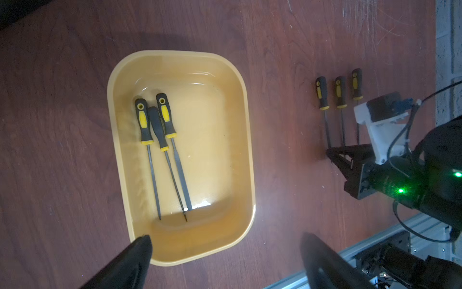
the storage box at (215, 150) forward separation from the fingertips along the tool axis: 18.6 cm
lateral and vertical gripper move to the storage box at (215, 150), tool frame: 2.2 cm left, 4.3 cm down
